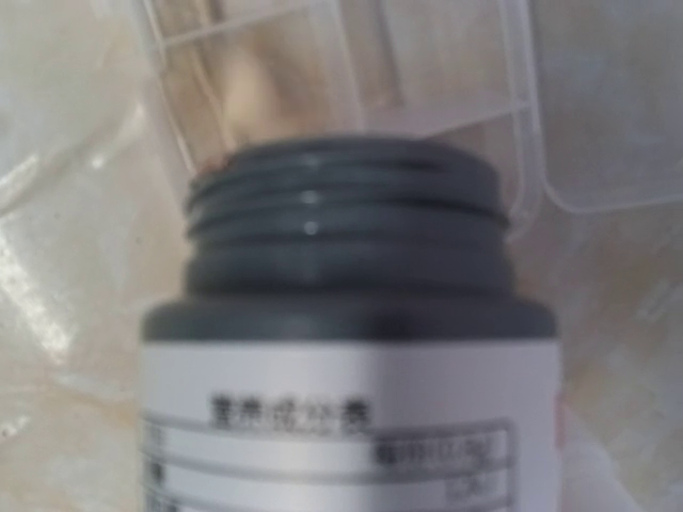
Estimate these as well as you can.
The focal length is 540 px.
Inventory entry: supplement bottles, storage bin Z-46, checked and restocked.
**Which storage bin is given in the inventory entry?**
Z-46

**Am I right that the white-labelled bottle at [347, 428] is closer to the camera than point [30, 483], or not? Answer in JSON.**
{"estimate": true}

**What's the range from the camera to point [591, 380], in meters? Answer in JSON.**
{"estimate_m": 0.16}

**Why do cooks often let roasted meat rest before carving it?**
Resting helps the meat hold on to its juices when it is cut.

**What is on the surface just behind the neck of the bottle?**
a clear plastic compartment box

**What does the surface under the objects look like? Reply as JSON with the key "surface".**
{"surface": "glossy, beige, marble-patterned"}

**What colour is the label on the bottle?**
white

